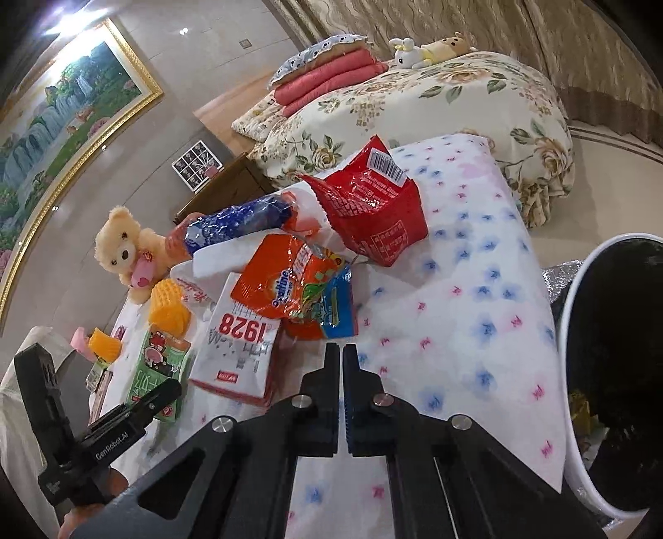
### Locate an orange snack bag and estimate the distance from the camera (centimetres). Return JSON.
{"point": [290, 282], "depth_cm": 15.6}

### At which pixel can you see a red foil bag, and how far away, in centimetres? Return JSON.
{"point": [373, 207], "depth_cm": 14.6}

